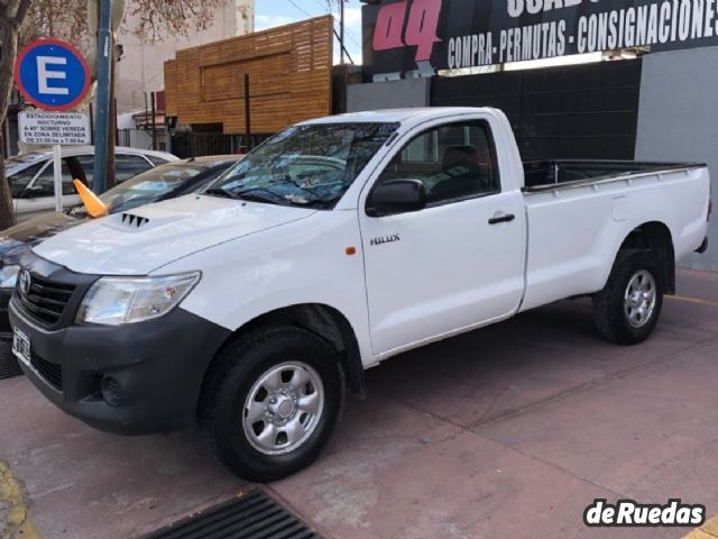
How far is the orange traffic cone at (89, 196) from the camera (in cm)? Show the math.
Edge pixels: (73, 180), (107, 214)
Physical size ≈ 37.5 cm
Size in the image = √((107 - 73)² + (214 - 180)²) = 48 px
Focal length ≈ 700 px
Depth = focal length · physical size / size in the image = 700 · 37.5 / 48 = 546.9 cm
